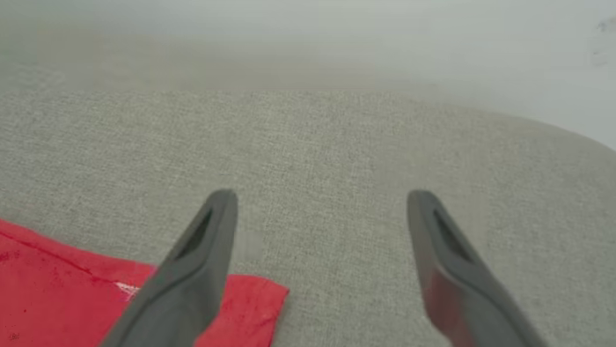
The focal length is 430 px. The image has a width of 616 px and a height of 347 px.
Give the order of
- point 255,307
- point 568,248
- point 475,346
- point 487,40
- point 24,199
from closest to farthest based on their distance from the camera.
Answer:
point 475,346
point 255,307
point 24,199
point 568,248
point 487,40

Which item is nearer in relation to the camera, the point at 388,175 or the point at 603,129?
the point at 388,175

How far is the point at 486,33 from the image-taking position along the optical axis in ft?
1.646

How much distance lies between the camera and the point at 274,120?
32.8cm

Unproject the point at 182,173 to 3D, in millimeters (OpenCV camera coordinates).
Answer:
(-81, -1, 280)

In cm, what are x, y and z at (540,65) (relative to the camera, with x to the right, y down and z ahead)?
(28.5, -13.3, 51.8)

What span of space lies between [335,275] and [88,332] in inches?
5.13

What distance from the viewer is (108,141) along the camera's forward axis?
292 millimetres

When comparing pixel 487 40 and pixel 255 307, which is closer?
pixel 255 307

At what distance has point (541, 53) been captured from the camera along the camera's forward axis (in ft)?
1.661

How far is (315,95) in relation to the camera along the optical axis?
0.360m

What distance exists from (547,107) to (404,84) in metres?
0.191

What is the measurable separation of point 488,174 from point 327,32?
12.06 inches

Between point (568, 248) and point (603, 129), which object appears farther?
point (603, 129)

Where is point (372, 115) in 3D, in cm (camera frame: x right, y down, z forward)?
(5.3, -4.8, 35.2)

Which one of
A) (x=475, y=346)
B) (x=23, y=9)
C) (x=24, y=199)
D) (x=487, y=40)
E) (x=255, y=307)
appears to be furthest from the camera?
(x=23, y=9)

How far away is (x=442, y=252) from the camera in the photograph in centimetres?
8.5

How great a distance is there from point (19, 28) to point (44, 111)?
4.30 inches

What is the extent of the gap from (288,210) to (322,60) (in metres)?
0.351

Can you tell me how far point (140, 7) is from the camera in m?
0.567

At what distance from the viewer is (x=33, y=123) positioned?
0.965 ft

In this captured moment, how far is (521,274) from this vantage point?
26.6 cm

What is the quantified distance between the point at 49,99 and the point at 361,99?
24.0 cm
